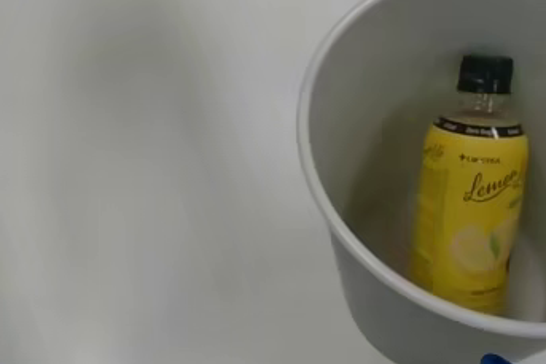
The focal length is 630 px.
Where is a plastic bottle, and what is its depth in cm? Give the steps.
Position in the image: (471, 202)
Opposite edges: (420, 174), (524, 189)
Apparent size = sqrt((524 - 420)^2 + (189 - 174)^2) = 105 px
Physical size ≈ 6.3 cm
Depth = focal length * physical size / apparent size = 630 * 6.3 / 105 = 37.8 cm
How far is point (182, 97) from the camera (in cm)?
61.2
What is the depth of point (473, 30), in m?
0.374
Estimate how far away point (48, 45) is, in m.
0.664
